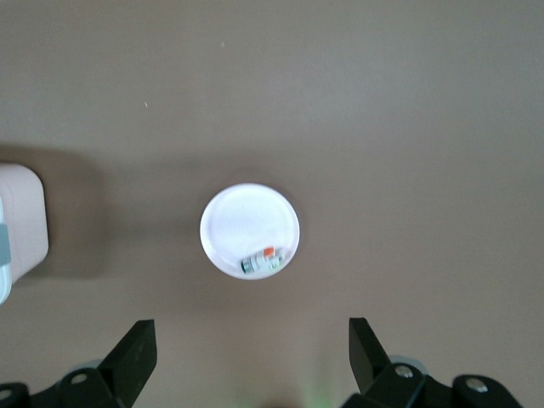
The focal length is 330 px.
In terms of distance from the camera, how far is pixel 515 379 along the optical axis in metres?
0.708

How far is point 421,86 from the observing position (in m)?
0.562

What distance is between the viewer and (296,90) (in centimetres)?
56.5

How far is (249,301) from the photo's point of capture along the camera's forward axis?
66.5 cm

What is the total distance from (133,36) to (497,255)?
0.777 metres

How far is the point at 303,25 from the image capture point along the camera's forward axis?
53.9 cm

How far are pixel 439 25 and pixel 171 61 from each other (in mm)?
452

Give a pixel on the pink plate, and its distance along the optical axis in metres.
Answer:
(238, 223), 0.621 metres

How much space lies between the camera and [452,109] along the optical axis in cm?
57.1

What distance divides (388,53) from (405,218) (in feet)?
0.966

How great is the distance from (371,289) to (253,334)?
25.8 cm

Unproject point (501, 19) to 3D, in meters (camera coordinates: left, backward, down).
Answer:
(-0.373, -0.535, -0.306)

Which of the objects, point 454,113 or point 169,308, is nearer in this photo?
point 454,113

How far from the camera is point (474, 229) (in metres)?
0.625

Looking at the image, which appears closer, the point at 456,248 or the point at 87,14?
the point at 87,14

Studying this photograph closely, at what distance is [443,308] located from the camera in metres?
0.667

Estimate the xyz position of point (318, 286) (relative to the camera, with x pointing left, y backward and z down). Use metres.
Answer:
(-0.089, -0.656, 0.163)

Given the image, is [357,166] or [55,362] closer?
[357,166]
